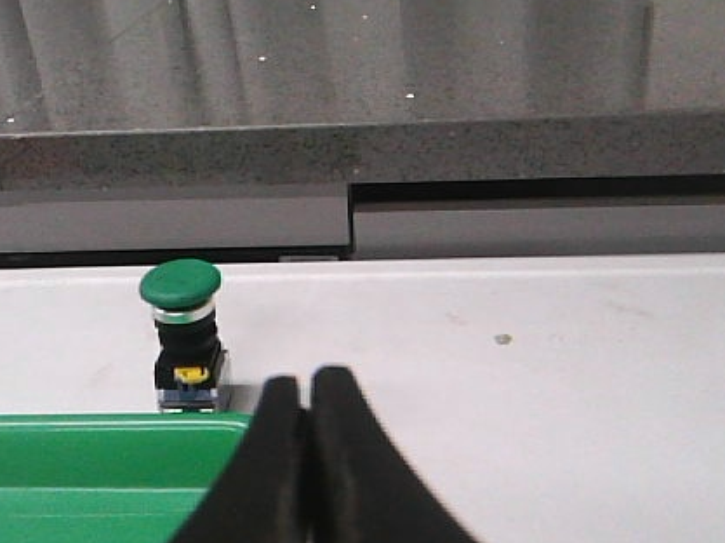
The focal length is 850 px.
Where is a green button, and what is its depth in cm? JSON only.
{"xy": [179, 284], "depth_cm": 39.6}
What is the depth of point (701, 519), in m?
0.35
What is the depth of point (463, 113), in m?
0.52
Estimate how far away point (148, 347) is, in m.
0.49
